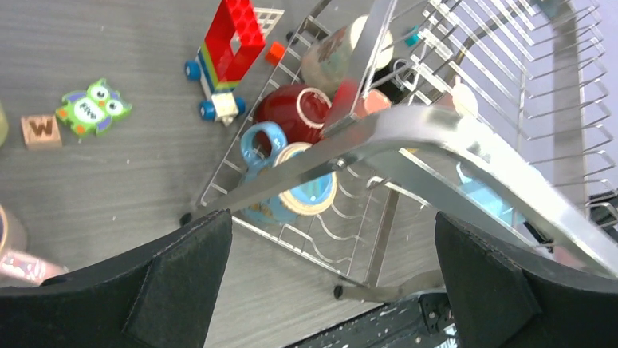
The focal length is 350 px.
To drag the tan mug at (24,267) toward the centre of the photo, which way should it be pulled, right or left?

right

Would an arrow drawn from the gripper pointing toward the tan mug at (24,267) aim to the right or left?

left

